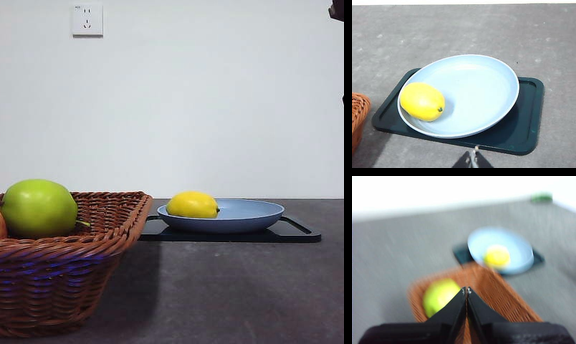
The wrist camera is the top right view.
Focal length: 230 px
| the yellow lemon seen at (422, 102)_width | 7 centimeters. |
| depth reading for the yellow lemon seen at (422, 102) | 34 centimeters. |
| the blue-grey plate seen at (478, 92) camera depth | 40 centimeters. |
